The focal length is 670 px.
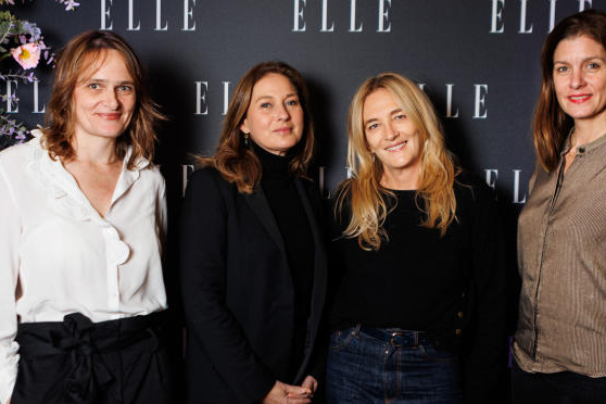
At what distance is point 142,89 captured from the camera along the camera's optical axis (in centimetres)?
181

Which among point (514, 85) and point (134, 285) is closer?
point (134, 285)

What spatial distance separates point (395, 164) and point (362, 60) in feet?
1.85

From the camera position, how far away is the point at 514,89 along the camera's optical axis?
2.25 metres

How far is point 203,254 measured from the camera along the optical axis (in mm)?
1761

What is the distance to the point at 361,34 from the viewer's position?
225 centimetres

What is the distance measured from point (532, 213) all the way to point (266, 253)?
726 millimetres

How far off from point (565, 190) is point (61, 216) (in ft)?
4.11

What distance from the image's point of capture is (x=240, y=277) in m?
1.79

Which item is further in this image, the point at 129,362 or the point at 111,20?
the point at 111,20

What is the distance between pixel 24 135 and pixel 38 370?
2.93ft

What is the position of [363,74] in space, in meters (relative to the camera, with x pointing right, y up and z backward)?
(0.20, 0.43, -2.26)

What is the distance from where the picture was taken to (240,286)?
5.87 ft

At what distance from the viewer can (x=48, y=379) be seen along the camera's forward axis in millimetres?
1572

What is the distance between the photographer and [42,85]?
90.5 inches

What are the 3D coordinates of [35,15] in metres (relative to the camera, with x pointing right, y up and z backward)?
(-0.89, 0.62, -2.29)

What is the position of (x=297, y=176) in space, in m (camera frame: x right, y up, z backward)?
(-0.02, 0.07, -1.96)

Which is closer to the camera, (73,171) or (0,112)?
(73,171)

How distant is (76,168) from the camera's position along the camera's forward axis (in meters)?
1.71

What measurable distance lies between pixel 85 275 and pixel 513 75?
1513 mm

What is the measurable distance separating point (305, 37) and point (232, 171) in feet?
2.17
